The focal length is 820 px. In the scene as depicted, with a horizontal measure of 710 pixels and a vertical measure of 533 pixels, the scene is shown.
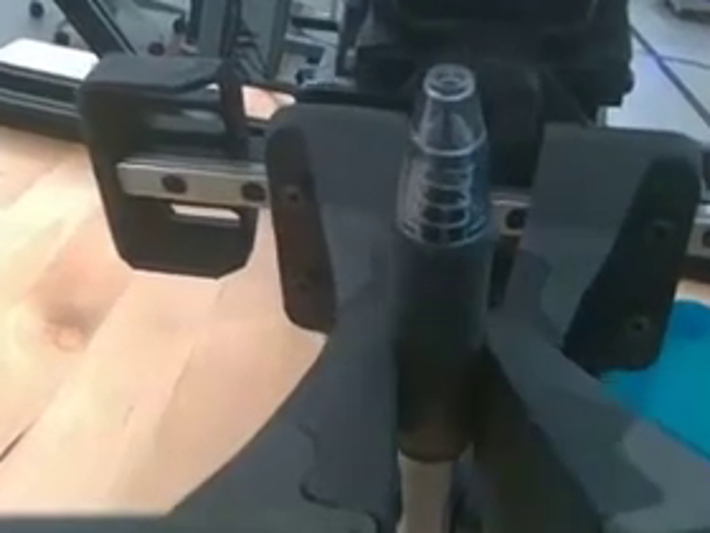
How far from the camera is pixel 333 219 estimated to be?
165 mm

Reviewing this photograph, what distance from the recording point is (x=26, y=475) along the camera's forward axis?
321mm

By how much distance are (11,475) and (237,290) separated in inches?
6.72

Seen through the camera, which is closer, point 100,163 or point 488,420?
point 488,420

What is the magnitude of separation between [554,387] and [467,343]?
0.47 inches

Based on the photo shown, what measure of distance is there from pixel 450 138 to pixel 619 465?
34mm

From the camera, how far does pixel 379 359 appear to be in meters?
0.09

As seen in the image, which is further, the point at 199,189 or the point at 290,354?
the point at 290,354

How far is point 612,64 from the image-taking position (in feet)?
0.60

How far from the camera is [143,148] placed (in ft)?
0.65

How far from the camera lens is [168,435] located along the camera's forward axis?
0.35m

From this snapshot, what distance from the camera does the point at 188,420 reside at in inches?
14.43

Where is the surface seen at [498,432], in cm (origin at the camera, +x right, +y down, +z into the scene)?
(1.4, 1.6, 8.2)

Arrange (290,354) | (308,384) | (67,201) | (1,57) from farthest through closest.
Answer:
(1,57) > (67,201) > (290,354) > (308,384)

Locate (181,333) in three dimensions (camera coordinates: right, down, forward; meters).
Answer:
(-0.088, 0.034, 0.417)

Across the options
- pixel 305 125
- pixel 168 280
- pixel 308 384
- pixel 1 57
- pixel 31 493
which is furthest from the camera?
pixel 1 57

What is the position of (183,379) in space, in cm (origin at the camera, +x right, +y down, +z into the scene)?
(-8.1, 5.3, 38.9)

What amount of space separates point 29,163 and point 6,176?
2.3cm

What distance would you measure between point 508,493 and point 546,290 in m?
0.07

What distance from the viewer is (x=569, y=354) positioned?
15.9 cm

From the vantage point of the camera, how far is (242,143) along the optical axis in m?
0.20

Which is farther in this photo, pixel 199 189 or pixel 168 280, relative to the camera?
pixel 168 280
